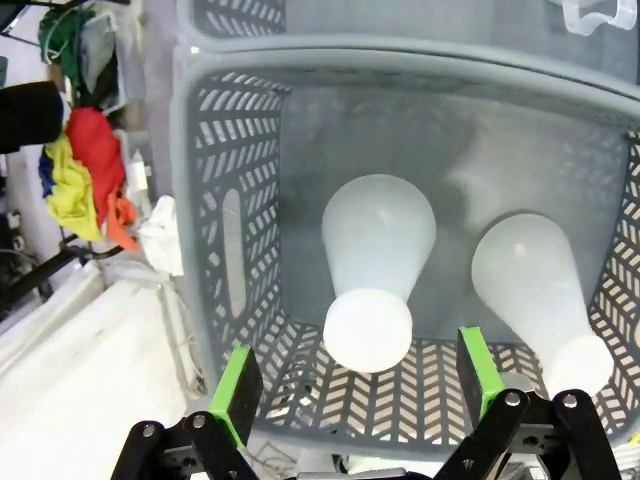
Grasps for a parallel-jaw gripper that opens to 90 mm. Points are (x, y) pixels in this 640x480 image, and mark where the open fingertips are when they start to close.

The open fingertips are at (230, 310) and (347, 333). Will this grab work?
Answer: No

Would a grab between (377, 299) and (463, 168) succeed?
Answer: No

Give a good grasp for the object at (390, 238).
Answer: [[306, 323], [429, 263]]

